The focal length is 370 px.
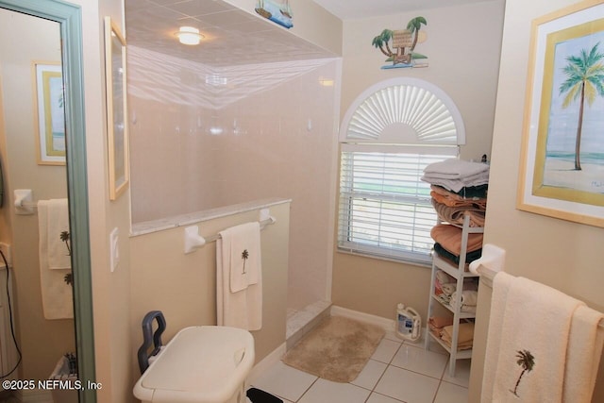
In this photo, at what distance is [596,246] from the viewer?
1.09 metres

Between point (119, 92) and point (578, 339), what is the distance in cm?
160

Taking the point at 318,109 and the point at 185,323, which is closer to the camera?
the point at 185,323

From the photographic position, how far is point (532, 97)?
4.20 feet

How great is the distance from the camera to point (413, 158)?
2850 millimetres

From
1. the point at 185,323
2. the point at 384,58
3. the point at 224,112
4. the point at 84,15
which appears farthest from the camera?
the point at 224,112

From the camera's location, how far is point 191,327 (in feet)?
5.56

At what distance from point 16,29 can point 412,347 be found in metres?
2.88

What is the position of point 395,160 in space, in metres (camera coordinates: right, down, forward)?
(0.74, -0.32, 2.93)

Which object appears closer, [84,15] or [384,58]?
[84,15]

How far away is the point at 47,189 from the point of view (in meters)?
0.98

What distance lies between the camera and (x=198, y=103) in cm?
349

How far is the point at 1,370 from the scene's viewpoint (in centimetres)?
90

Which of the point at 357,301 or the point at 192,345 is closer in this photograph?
the point at 192,345

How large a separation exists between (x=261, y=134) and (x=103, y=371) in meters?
2.59

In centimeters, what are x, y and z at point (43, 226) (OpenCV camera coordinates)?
(-68, 6, 99)

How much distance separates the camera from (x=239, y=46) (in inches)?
111

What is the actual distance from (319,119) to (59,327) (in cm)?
250

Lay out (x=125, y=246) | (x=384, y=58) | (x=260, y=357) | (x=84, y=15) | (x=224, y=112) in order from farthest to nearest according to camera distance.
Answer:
1. (x=224, y=112)
2. (x=384, y=58)
3. (x=260, y=357)
4. (x=125, y=246)
5. (x=84, y=15)

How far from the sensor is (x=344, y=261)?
3.23 meters

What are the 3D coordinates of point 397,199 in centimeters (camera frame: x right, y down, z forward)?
(76, -1, 296)

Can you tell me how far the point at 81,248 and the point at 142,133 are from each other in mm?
2114

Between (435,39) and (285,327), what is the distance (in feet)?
7.60
